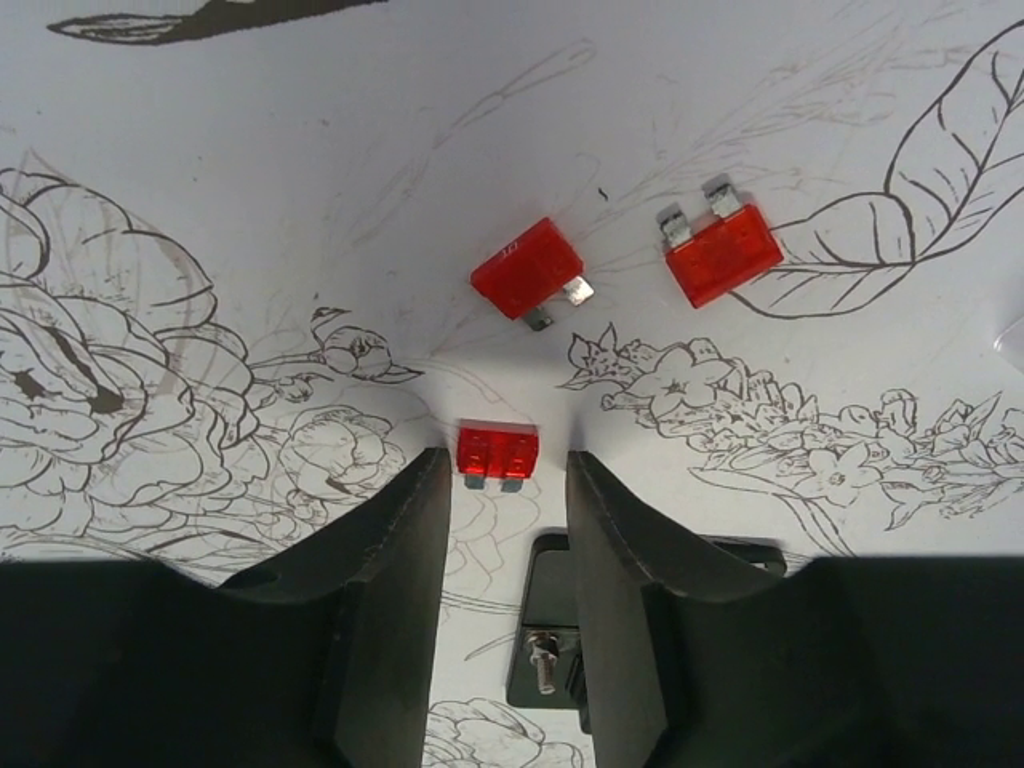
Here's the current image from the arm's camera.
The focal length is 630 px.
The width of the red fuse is 19 mm.
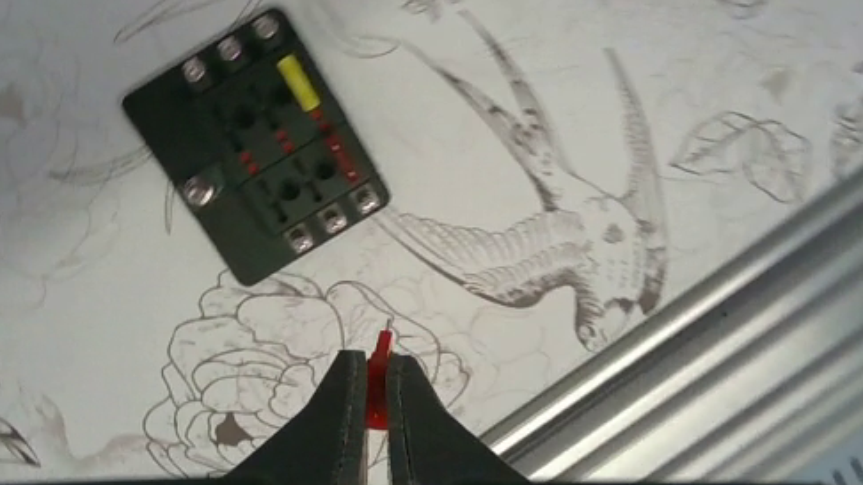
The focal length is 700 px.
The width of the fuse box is 70 mm.
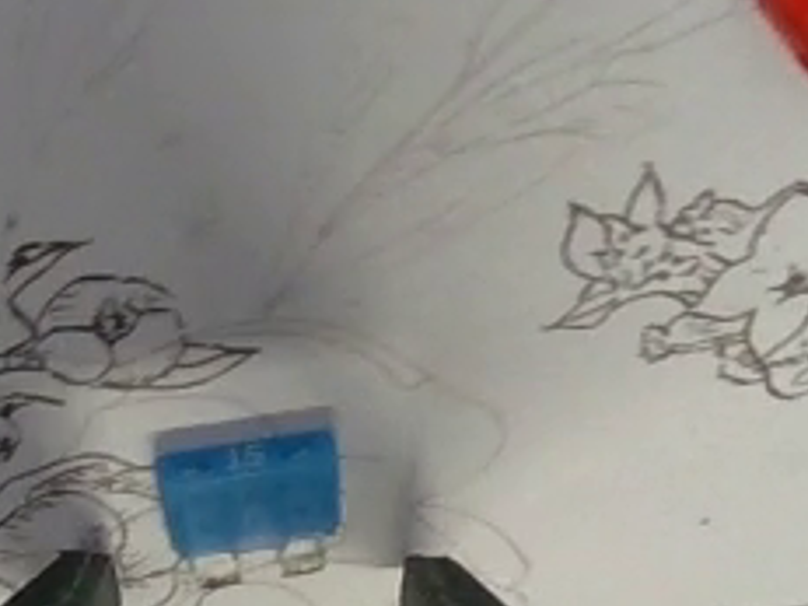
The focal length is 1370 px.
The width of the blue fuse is 19 mm.
